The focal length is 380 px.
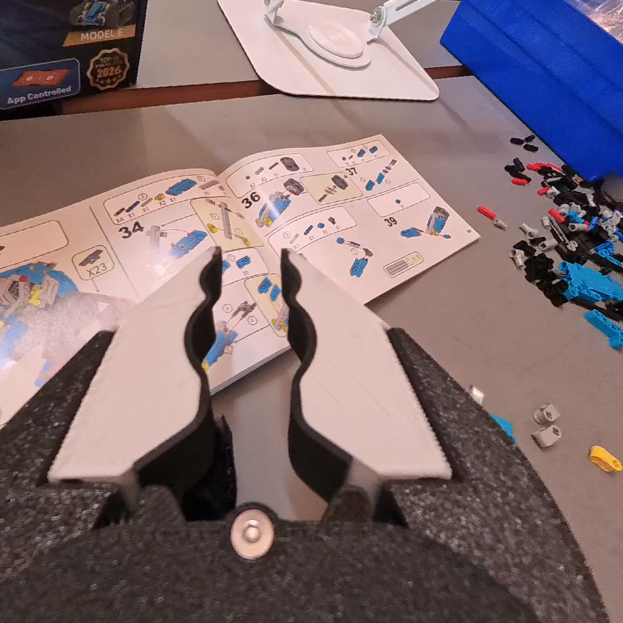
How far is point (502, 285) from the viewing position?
12.50 inches

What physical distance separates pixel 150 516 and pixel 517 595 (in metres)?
0.051

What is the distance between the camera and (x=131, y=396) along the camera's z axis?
73 mm

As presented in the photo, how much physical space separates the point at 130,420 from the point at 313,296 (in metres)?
0.058

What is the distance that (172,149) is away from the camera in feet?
0.802

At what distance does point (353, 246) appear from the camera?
0.835ft

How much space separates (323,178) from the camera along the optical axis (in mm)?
277

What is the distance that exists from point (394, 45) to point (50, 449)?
537 millimetres

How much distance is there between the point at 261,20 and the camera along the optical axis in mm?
362

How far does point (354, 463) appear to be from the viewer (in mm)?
69

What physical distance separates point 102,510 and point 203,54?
0.364 metres

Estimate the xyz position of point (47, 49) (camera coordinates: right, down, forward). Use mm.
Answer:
(-152, -151, 188)

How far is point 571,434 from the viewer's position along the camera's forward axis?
0.272 meters

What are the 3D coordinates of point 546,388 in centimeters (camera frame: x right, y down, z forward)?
(15.3, 4.9, 28.3)

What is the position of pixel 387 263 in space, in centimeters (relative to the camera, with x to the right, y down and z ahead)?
(4.9, -3.4, 26.5)

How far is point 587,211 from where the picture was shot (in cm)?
42.1

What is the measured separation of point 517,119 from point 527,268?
25.6 cm
